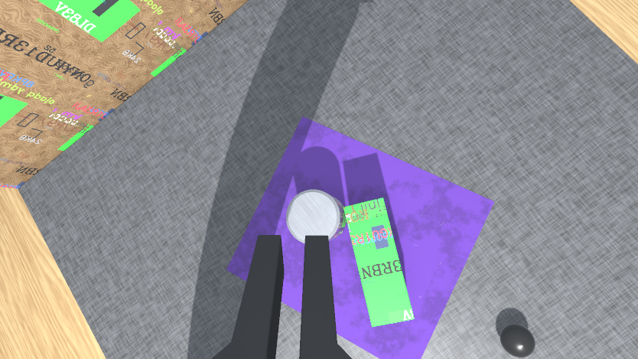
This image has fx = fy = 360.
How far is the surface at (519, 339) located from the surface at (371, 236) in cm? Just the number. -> 24.2
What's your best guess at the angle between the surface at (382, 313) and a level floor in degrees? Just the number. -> 0
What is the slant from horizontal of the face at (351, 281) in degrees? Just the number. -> 0
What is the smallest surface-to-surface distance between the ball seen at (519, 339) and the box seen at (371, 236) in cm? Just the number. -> 12.8
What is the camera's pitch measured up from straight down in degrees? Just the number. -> 12
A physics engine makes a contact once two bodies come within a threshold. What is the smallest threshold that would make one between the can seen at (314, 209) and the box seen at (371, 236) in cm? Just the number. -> 0.6
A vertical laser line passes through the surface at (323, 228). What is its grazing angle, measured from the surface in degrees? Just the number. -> 90
